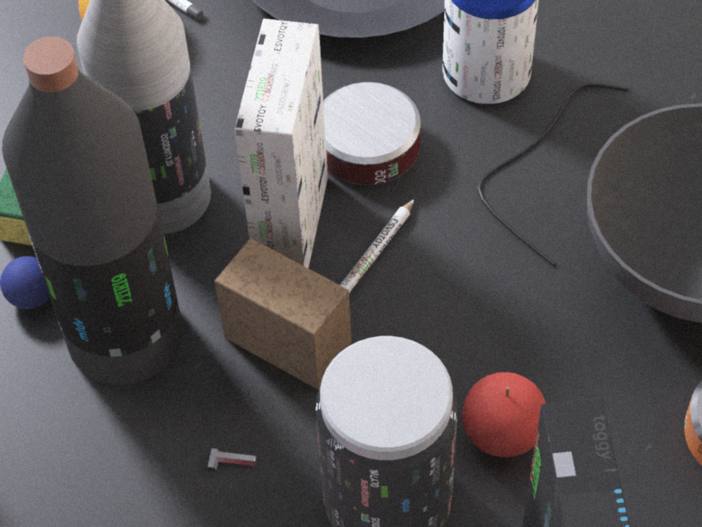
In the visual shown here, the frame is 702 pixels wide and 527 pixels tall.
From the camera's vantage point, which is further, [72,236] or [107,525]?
[107,525]

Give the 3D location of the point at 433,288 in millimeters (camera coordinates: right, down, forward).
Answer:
(64, 19, 1188)

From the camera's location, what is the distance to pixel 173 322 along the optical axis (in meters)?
1.134

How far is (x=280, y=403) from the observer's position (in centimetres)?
113.5

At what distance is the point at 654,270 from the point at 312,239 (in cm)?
26.4

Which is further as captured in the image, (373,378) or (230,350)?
(230,350)

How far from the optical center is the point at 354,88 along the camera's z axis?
1.258 metres

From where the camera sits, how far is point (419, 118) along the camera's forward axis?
1.243 m

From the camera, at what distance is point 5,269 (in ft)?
3.827

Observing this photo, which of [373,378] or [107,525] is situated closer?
[373,378]

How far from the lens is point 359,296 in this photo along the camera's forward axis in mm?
1186

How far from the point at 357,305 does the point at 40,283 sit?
9.40 inches

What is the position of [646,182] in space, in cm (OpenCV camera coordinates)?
(23.1, -6.3, 121.2)

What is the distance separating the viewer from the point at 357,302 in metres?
1.183

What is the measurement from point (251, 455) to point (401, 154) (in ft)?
0.904

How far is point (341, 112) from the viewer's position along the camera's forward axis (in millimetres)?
1244
